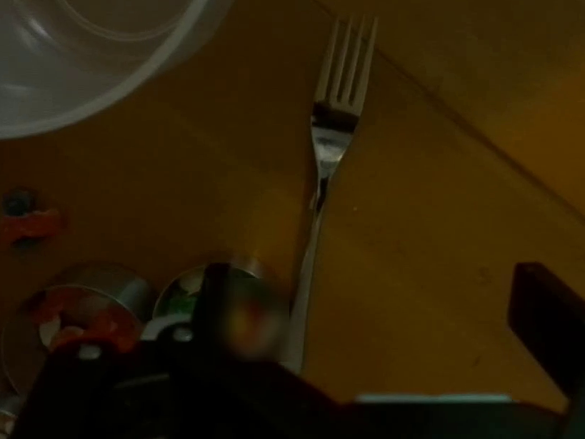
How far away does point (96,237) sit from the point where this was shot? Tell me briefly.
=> 0.261 meters from the camera.
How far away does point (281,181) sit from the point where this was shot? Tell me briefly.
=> 0.251 meters from the camera.
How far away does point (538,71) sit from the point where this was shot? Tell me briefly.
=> 0.234 meters from the camera.
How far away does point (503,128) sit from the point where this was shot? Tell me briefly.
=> 0.241 meters from the camera.
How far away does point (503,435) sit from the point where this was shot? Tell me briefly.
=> 0.089 meters from the camera.
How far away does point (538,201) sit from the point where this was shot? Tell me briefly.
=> 0.250 meters from the camera.
